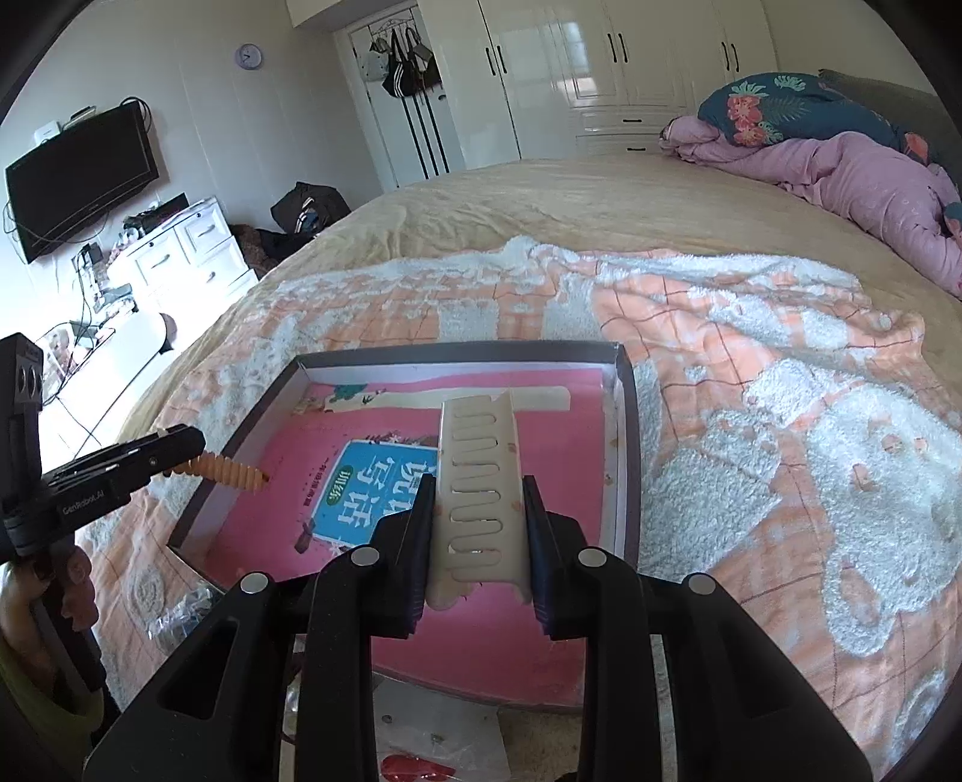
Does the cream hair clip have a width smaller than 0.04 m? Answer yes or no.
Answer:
Yes
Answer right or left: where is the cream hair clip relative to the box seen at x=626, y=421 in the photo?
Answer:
Left
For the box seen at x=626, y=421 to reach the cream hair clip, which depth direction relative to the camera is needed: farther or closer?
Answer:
Closer
